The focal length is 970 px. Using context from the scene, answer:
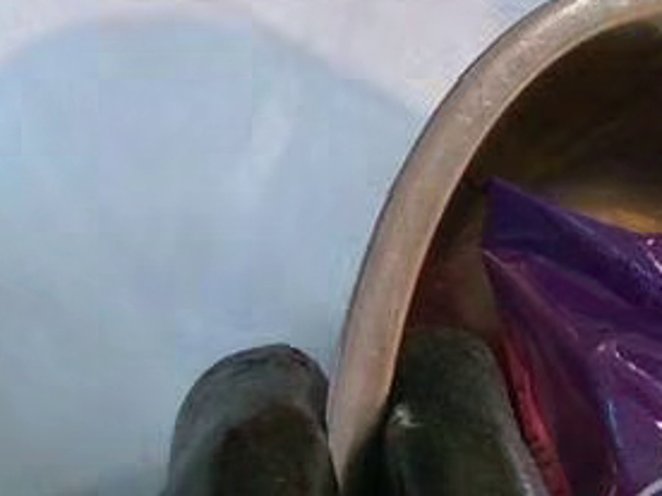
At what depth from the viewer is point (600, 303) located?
11.3cm

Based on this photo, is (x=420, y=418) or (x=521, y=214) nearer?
(x=420, y=418)

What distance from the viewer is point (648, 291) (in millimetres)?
113

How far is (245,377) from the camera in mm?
82

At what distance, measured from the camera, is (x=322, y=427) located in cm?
7.6

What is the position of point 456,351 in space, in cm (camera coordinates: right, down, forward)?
(1.1, 0.9, 8.6)

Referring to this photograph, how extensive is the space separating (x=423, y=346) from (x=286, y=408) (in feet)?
0.06

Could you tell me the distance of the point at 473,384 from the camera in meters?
0.08

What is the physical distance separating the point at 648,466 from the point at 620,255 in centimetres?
2.5

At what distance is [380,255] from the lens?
9.3cm

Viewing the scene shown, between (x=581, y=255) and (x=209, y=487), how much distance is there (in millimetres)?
65

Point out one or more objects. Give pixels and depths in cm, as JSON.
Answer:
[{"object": "metal bowl", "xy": [444, 168], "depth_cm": 10.1}]

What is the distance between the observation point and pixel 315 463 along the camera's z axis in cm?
6.9

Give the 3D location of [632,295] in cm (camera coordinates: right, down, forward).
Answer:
(3.4, 0.6, 11.4)

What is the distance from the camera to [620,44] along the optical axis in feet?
0.42

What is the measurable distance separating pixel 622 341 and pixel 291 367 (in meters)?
0.04
